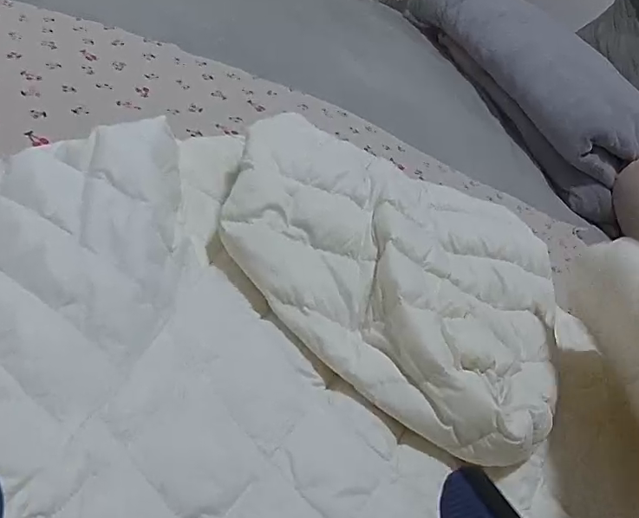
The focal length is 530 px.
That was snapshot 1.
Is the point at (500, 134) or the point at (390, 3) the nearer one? the point at (500, 134)
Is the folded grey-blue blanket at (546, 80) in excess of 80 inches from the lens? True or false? false
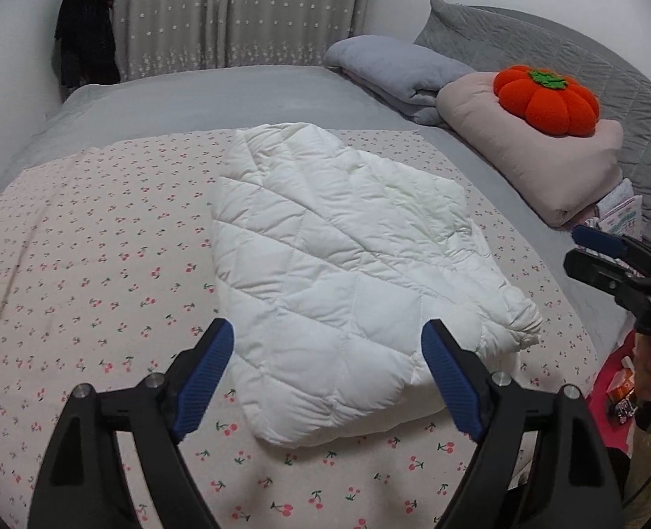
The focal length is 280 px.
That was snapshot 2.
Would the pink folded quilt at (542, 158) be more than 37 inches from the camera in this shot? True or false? false
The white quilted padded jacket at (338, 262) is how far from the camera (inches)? about 7.6 inches
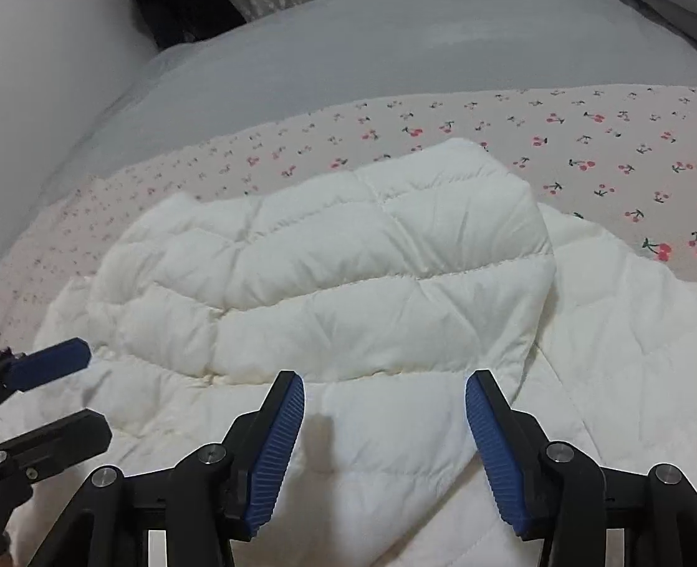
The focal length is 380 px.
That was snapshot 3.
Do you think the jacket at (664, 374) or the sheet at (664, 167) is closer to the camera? the jacket
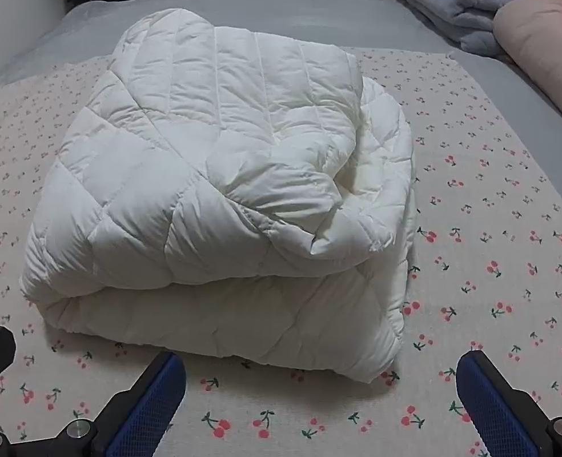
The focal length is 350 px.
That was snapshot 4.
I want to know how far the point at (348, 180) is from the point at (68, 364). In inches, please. about 9.6 inches
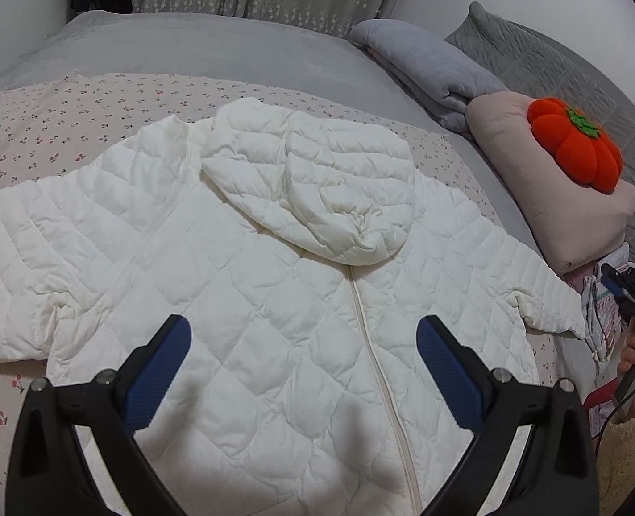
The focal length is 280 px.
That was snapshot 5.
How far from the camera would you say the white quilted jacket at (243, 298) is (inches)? about 8.0 inches
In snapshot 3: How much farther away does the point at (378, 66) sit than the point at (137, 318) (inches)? about 9.5 inches
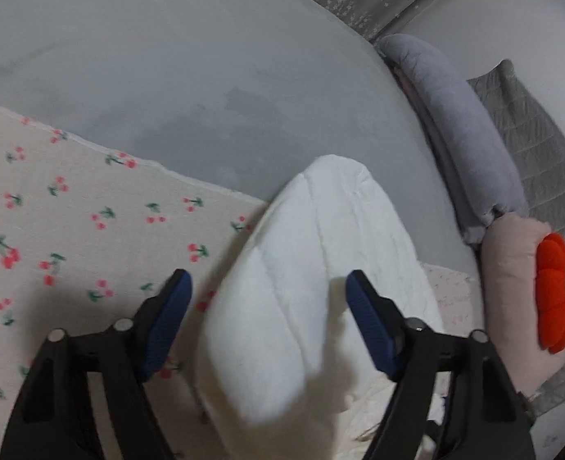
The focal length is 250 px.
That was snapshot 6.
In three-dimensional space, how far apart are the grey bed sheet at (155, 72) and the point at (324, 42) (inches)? about 16.2 inches
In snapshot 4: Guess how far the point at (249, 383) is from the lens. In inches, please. about 8.2 inches
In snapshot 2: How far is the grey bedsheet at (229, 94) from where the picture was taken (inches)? about 30.6 inches
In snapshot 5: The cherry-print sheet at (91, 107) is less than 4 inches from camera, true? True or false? false
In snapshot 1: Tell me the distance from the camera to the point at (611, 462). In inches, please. about 12.8 inches
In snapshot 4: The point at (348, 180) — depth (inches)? about 9.2 inches
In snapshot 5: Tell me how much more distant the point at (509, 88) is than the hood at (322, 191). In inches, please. about 26.6 inches
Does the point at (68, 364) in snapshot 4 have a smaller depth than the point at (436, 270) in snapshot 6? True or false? true
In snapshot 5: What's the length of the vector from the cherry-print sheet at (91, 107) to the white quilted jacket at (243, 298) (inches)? about 15.7 inches
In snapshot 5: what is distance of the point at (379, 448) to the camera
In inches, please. about 6.4 inches
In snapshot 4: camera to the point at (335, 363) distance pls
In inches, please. about 7.3 inches
